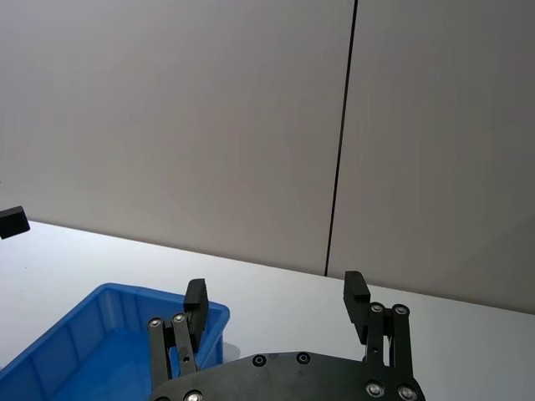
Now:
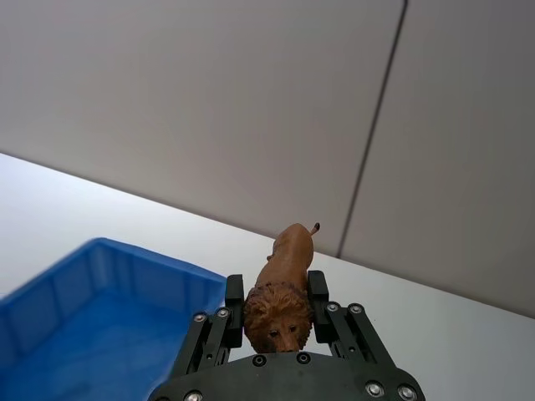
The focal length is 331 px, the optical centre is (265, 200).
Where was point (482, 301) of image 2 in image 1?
[459, 299]
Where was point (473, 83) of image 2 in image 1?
[415, 112]
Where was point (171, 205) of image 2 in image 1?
[167, 245]
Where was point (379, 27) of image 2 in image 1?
[331, 73]
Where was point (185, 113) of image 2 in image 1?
[172, 160]
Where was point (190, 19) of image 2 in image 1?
[168, 80]
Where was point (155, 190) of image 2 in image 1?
[151, 232]
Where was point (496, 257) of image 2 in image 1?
[463, 258]
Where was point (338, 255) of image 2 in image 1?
[326, 273]
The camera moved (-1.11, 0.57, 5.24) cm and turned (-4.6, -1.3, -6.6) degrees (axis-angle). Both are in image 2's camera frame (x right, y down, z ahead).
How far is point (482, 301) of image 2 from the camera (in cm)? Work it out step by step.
Match in image 1: (459, 299)
Lens distortion: small
Corrected for the turn = (459, 299) rotated by (4.6, 1.3, 6.6) degrees = (453, 293)
Shift in x = 453 - 482 = -29 px
Pixels from centre = 453 - 265 = 188 px
Depth = (focal length * move right - pixels from centre * move ahead) / shift = (331 * (-1.11) - 188 * 5.24) / (-29) = (-367.41 - 985.12) / (-29) = -1352.53 / (-29) = 46.6 cm
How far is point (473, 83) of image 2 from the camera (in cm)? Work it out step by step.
Match in image 1: (415, 112)
Lens distortion: small
Corrected for the turn = (415, 112) rotated by (4.6, 1.3, 6.6) degrees = (439, 101)
Shift in x = 439 - 473 = -34 px
Pixels from centre = 439 - 265 = 174 px
Depth = (focal length * move right - pixels from centre * move ahead) / shift = (331 * (-1.11) - 174 * 5.24) / (-34) = (-367.41 - 911.76) / (-34) = -1279.17 / (-34) = 37.6 cm
